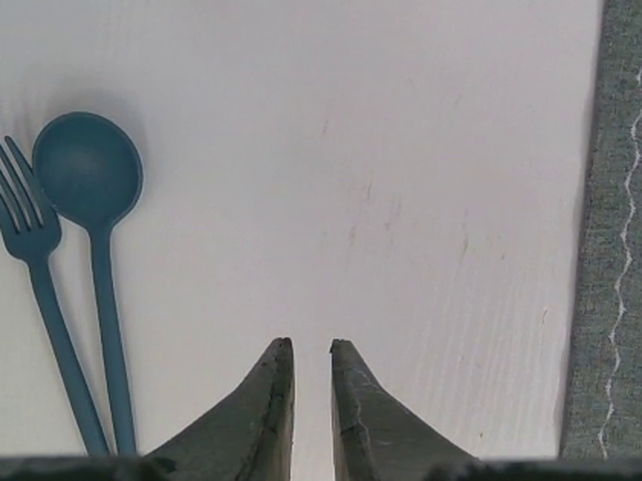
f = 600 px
camera depth of the teal fork: 23.9 cm
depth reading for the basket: not in view
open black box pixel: no open black box in this image
range to the surface at (298,439): 25.4 cm
